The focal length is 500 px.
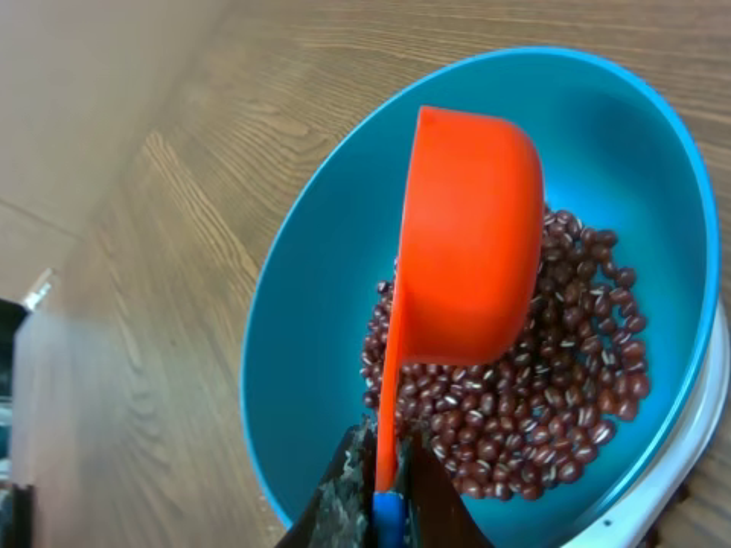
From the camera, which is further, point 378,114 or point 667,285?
point 378,114

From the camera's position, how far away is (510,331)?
4.15 inches

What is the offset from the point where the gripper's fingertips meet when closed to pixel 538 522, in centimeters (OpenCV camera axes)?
(4.7, 4.2, 5.3)

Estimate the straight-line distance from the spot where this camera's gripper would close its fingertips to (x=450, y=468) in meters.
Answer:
0.09

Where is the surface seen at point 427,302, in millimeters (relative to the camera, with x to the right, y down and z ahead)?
(12, 6, 99)

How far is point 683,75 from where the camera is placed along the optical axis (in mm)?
230

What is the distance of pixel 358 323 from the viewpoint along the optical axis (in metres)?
0.23

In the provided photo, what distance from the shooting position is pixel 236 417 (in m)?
0.36

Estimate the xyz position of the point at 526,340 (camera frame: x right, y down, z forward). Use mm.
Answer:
(58, 24, 174)

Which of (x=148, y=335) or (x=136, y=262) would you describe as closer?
(x=148, y=335)

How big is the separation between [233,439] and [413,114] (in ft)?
0.87

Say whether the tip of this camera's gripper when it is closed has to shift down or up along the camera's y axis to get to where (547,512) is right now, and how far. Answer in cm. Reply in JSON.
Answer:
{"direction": "down", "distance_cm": 3.9}

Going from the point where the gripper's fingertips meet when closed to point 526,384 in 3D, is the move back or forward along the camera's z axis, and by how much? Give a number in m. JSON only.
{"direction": "forward", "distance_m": 0.075}

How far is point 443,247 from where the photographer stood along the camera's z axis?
0.318ft

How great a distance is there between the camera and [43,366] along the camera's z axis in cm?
70.8

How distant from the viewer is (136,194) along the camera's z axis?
0.74 meters

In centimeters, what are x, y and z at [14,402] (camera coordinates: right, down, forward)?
(-49.3, 18.1, 72.5)

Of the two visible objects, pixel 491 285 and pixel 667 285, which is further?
pixel 667 285

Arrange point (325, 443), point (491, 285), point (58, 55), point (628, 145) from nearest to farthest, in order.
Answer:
1. point (491, 285)
2. point (628, 145)
3. point (325, 443)
4. point (58, 55)

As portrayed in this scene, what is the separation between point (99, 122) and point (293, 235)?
2.420 ft

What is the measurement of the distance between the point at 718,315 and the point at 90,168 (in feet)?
2.94

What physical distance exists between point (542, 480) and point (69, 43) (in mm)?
849

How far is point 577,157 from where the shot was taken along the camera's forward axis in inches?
6.95

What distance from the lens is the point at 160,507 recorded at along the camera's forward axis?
1.256 ft

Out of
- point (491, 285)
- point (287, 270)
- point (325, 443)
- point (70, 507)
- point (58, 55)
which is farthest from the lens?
point (58, 55)

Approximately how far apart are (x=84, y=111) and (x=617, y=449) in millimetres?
872

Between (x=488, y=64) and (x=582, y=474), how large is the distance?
139mm
